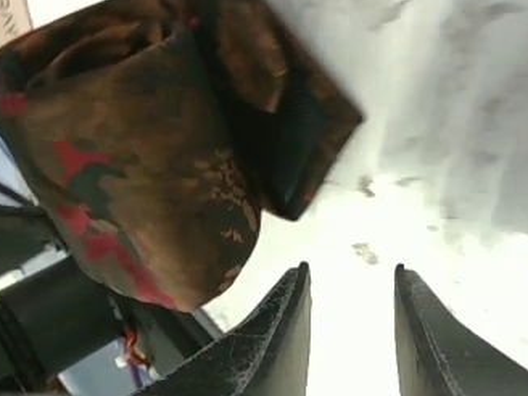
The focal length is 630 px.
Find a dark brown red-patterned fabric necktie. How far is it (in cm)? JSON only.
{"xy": [163, 113], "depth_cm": 15.1}
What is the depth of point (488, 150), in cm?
14.1
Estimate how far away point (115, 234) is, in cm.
16.4
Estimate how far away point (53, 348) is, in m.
0.36
